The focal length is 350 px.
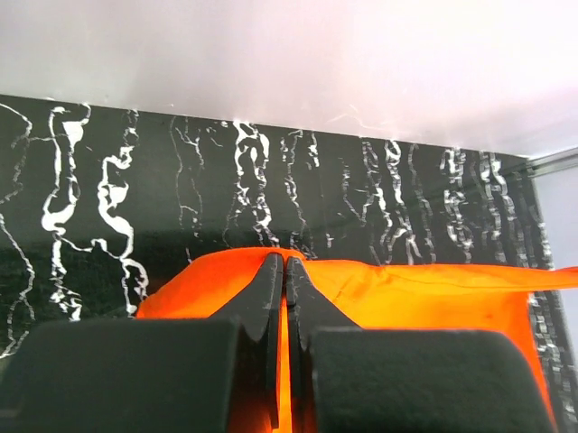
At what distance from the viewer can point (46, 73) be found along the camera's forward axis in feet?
0.82

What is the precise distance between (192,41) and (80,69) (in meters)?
0.09

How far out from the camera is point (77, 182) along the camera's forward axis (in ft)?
0.93

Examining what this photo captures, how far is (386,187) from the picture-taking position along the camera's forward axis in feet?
1.52

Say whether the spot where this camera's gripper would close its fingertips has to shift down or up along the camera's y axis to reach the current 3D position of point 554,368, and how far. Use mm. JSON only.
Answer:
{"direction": "down", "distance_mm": 231}

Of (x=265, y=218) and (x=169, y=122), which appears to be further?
(x=265, y=218)

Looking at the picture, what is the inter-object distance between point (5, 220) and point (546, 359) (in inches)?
29.49

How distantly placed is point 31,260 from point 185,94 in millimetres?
178

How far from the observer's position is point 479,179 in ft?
1.89

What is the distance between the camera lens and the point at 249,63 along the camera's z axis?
26.9cm

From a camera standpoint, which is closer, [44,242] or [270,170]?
[44,242]

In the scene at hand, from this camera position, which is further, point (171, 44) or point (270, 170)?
point (270, 170)

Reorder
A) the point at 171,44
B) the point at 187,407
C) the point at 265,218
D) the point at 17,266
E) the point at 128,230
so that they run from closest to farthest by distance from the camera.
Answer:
the point at 187,407, the point at 171,44, the point at 17,266, the point at 128,230, the point at 265,218

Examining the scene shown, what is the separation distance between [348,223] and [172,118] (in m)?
0.23

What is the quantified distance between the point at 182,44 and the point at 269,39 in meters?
0.06

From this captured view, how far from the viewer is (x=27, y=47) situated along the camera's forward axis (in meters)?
0.22

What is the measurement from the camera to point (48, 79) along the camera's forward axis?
0.26 m

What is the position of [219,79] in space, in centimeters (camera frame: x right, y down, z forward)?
(-5.8, -11.4, 28.6)

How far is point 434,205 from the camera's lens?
1.663 ft

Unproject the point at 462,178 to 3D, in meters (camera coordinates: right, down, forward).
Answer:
(0.273, -0.066, 0.555)

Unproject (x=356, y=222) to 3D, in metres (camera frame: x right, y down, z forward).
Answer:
(0.080, 0.003, 0.426)

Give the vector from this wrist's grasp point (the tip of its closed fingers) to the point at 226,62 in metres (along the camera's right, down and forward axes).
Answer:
(-0.046, -0.138, 0.115)

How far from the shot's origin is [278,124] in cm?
39.3

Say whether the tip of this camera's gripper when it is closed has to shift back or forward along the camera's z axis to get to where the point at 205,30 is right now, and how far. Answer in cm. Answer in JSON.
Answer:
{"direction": "forward", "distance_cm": 7.5}

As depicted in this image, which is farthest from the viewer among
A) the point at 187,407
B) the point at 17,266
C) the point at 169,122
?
the point at 169,122

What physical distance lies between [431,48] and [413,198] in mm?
243

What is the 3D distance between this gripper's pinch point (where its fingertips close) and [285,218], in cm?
22.9
